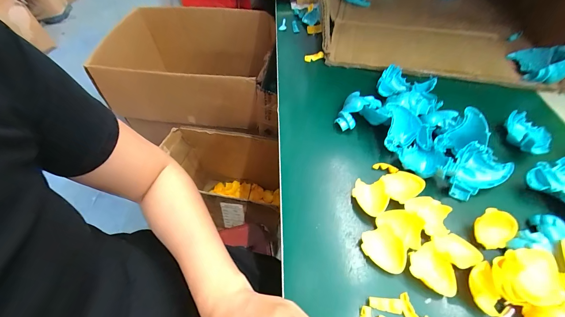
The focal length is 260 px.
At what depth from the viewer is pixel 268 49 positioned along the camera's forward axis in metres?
1.139

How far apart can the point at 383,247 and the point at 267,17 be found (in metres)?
1.024

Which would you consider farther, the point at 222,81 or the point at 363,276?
the point at 222,81

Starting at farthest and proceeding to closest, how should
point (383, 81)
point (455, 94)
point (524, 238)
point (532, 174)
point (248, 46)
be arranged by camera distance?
point (248, 46) → point (455, 94) → point (383, 81) → point (532, 174) → point (524, 238)

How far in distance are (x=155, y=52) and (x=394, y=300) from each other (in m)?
1.489

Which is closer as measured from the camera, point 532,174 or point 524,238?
point 524,238

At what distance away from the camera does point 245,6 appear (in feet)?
3.877

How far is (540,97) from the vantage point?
0.413 metres

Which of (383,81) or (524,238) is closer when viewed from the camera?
(524,238)

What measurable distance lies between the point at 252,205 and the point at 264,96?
322 millimetres

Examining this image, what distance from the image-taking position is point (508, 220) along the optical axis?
264mm

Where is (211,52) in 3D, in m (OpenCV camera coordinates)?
(-0.380, -0.564, 1.363)

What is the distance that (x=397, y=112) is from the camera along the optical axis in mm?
326

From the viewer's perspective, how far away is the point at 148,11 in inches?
46.42

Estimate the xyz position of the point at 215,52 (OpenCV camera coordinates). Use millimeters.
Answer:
(-354, -558, 1343)

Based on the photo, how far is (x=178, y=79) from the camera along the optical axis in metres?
0.895

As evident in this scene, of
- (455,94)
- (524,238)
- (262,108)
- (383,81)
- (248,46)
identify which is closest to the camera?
(524,238)

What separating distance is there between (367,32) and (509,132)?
305 mm

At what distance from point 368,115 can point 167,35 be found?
126.6cm

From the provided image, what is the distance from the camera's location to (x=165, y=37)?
4.154 feet

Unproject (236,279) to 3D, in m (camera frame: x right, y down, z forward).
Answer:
(-0.047, 0.124, 0.261)

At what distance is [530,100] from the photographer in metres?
0.420

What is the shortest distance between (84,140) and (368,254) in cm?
30.9
